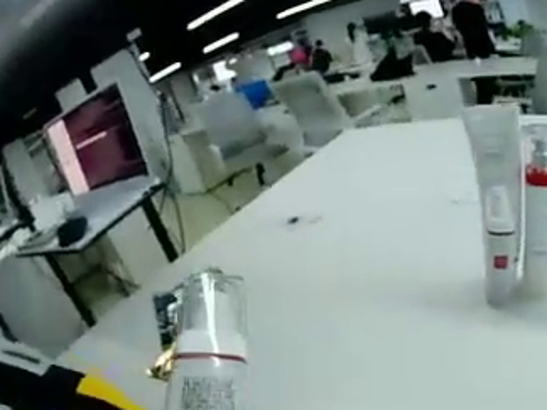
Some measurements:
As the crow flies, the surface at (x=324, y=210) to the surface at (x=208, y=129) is 2.34 metres.
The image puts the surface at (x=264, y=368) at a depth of 0.33 metres.
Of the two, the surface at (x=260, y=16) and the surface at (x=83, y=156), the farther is the surface at (x=260, y=16).
